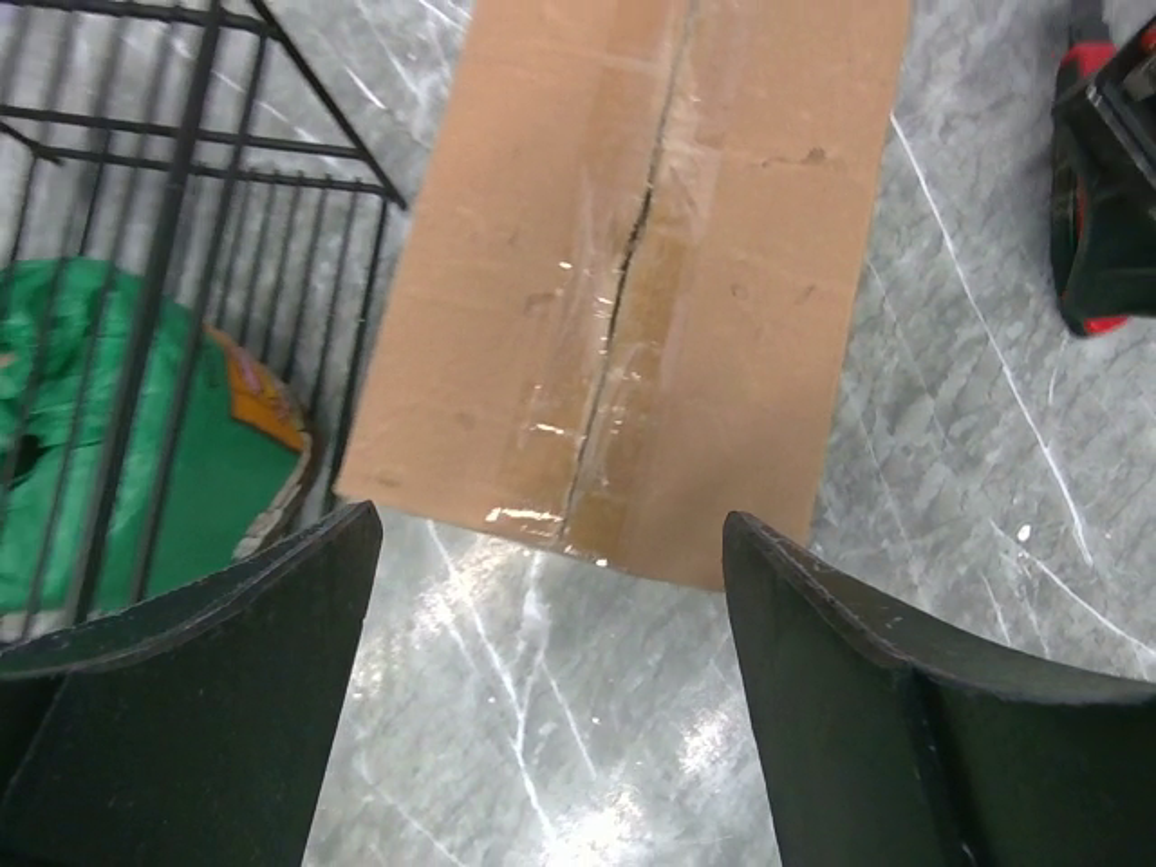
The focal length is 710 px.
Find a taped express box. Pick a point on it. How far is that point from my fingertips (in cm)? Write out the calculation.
Where the fingertips would meet: at (547, 522), depth ≈ 14.9 cm
Taped express box: at (651, 271), depth ≈ 25.1 cm
Ahead = object depth − fingertip depth = 25.1 − 14.9 = 10.2 cm
Right of the fingertips ≈ 3.3 cm
Down from the fingertips ≈ -7.7 cm
Total distance = √(ahead² + right² + down²) = √(10.2² + 3.3² + (-7.7)²) = 13.2 cm
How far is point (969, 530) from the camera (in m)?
0.333
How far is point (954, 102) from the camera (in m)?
0.359
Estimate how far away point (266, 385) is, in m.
0.297
